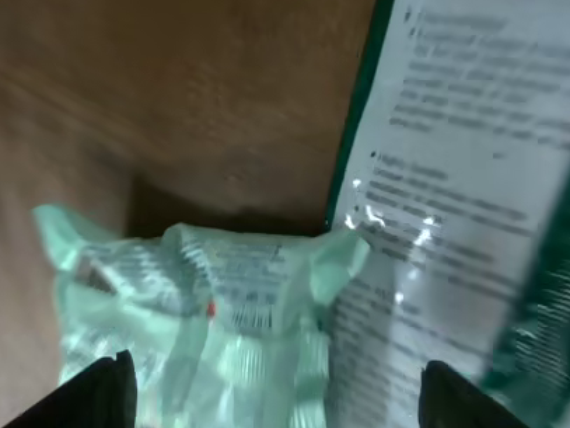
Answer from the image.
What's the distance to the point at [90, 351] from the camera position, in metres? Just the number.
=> 0.150
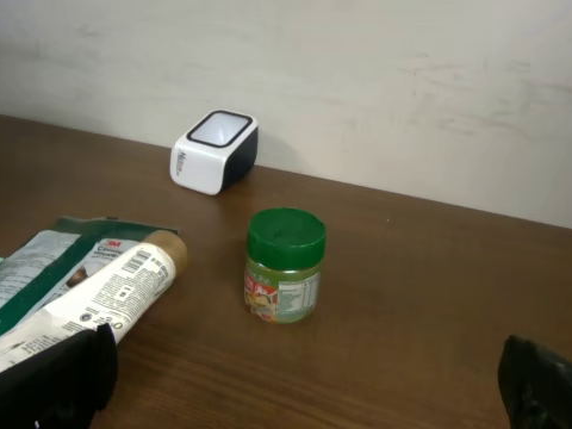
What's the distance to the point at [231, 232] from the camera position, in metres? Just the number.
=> 0.467
